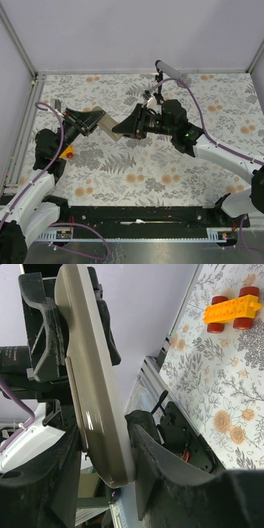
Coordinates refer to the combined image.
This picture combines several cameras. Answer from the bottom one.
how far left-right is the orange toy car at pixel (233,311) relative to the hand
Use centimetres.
20.0 centimetres to the right
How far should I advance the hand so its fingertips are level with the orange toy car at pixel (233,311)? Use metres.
0.267 metres
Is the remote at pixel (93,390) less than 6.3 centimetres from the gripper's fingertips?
Yes
